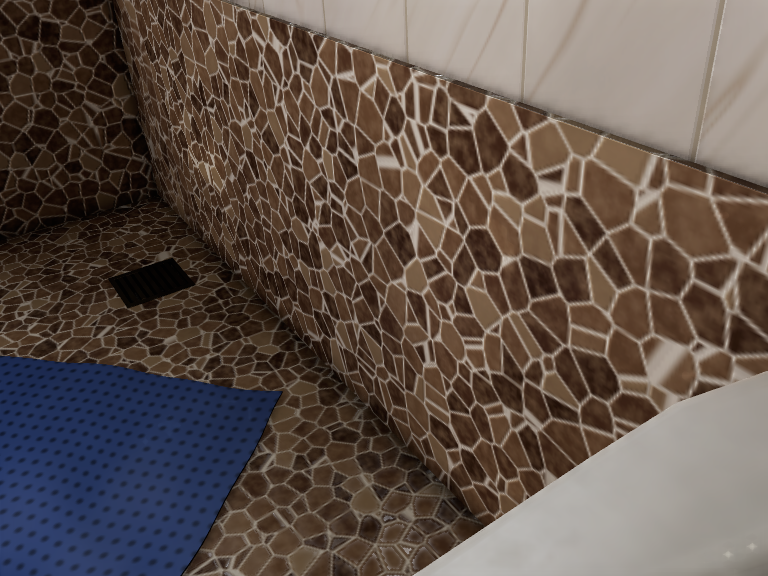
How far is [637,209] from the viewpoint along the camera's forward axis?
18.31 inches

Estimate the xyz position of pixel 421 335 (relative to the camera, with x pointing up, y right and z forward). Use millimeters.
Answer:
(-51, 40, 773)

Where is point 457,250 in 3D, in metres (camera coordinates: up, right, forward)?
(0.034, 0.067, 0.658)

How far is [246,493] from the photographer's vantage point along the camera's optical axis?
85.5cm

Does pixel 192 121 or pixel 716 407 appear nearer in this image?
pixel 716 407

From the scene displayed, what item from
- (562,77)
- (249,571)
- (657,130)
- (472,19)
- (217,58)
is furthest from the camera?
(217,58)

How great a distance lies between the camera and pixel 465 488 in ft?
2.645

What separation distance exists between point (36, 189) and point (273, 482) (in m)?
0.911

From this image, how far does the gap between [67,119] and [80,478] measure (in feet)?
2.674

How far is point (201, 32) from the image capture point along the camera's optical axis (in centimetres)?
102.7

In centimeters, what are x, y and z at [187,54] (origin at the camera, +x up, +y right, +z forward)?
(35.8, -30.2, 111.1)

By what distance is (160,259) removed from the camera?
1.347m

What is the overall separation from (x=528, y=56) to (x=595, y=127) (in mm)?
75

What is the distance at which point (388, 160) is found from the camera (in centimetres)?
70.8

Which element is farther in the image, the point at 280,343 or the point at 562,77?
the point at 280,343

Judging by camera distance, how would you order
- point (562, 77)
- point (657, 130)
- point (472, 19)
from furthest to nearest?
point (472, 19) → point (562, 77) → point (657, 130)

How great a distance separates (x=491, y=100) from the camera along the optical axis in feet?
1.803

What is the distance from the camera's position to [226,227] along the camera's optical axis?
124.3cm

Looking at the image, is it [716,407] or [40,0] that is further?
[40,0]

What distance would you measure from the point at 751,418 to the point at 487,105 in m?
0.325

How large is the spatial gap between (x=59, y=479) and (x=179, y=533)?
19.2 centimetres

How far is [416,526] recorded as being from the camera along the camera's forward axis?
80.2 centimetres

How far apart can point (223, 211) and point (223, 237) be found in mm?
67
